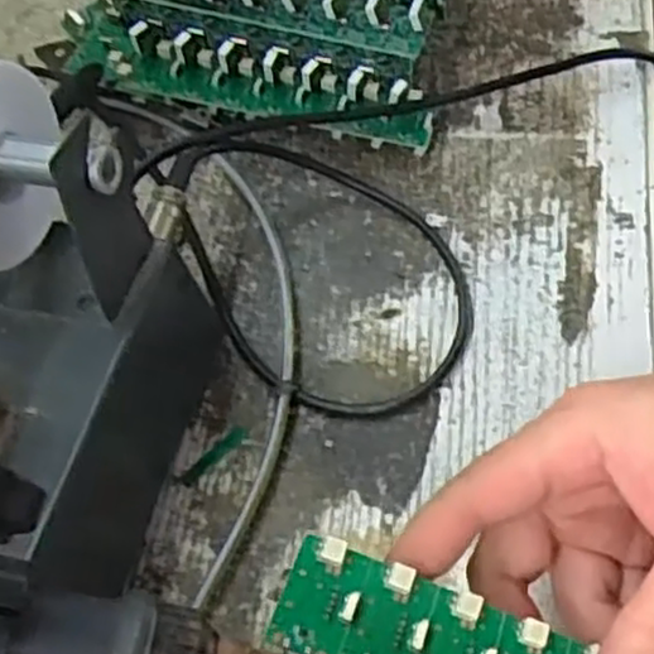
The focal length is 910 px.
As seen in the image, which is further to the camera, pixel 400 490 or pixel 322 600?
pixel 400 490

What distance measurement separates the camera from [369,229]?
0.40 metres

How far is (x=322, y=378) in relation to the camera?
369 millimetres

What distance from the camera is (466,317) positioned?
0.37 meters

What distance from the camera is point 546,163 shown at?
15.55 inches

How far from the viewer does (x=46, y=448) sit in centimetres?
29.8

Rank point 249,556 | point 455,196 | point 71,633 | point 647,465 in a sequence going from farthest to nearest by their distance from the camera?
point 455,196 > point 249,556 > point 647,465 > point 71,633

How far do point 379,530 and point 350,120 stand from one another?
175 millimetres

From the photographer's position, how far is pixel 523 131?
1.335ft

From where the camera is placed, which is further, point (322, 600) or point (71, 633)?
point (322, 600)

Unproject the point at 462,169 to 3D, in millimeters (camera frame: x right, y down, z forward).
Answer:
(61, -70, 403)

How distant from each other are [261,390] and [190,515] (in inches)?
2.17

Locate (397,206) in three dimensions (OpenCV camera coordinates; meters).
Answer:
(0.031, -0.053, 0.399)

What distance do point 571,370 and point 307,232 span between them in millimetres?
131

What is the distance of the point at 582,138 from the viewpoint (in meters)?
0.40

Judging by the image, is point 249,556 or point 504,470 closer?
point 504,470

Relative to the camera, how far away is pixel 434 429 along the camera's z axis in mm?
350

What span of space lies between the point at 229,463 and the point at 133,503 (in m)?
0.04

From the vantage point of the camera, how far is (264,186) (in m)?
0.42

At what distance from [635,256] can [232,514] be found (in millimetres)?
191

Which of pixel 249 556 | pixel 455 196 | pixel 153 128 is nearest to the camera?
pixel 249 556

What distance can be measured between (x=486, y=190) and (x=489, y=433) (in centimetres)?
11.4

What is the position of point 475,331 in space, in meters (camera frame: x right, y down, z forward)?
(0.060, 0.002, 0.365)
